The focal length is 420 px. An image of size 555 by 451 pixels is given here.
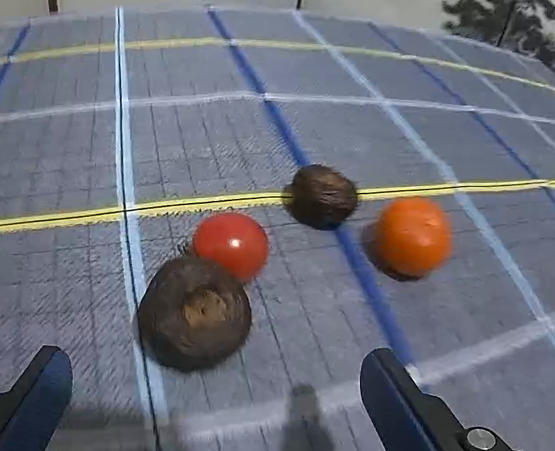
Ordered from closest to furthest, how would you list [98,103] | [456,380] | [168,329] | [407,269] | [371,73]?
[168,329] → [456,380] → [407,269] → [98,103] → [371,73]

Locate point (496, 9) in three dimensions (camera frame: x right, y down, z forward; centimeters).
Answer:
(53.5, -50.1, 79.0)

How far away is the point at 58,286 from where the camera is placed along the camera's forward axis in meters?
0.162

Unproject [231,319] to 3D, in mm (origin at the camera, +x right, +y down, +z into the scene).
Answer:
(-16, 33, 144)

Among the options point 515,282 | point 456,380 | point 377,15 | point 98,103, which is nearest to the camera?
point 456,380

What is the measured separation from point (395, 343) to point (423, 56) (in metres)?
0.405

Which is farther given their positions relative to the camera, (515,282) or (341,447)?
(515,282)

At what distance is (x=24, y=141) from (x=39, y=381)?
20.0cm

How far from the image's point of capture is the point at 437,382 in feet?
0.542

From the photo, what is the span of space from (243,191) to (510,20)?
3.138ft

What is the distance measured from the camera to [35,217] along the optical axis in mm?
185

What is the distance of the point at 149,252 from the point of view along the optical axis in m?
0.185

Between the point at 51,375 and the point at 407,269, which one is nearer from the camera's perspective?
the point at 51,375

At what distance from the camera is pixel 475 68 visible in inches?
19.07

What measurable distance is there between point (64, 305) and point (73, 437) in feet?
0.191

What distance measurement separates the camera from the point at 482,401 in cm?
16.1

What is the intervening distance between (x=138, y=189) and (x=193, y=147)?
0.161ft

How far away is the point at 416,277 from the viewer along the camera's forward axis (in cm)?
20.6

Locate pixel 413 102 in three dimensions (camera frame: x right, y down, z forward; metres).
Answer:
(0.125, -0.109, 0.352)

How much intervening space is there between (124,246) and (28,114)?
147 mm

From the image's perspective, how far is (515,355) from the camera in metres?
0.182

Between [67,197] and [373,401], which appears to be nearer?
[373,401]

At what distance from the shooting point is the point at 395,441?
0.087 m
